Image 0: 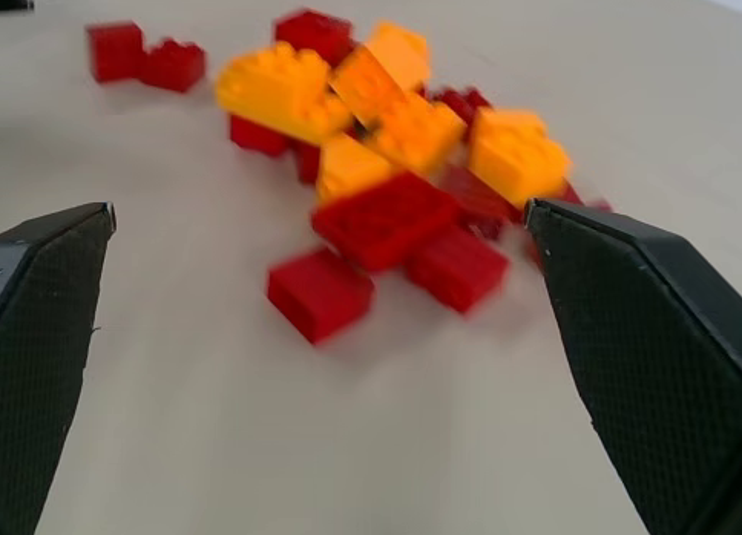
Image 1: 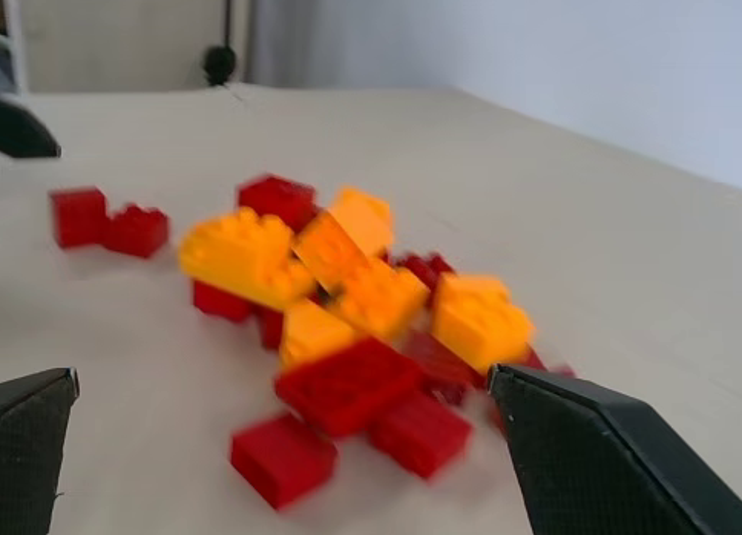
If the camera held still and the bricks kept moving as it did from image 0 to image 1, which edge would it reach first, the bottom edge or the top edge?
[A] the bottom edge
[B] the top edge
A

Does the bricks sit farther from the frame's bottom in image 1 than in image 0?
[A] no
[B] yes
A

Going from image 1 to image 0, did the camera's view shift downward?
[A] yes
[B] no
A

